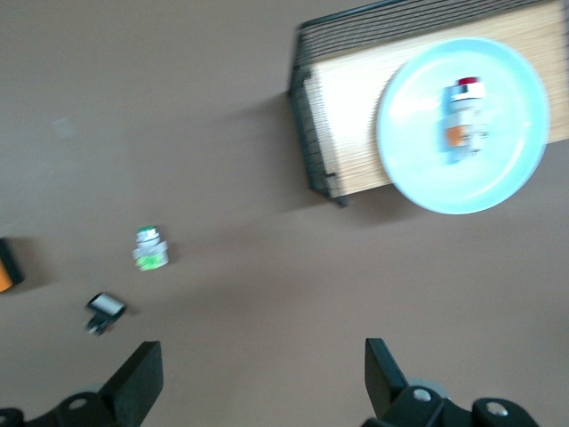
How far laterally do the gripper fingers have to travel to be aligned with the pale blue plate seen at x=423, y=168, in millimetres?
Right by 162 mm

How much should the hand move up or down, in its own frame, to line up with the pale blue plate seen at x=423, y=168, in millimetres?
Up by 97 mm

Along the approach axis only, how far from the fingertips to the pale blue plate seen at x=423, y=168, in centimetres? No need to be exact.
23 cm

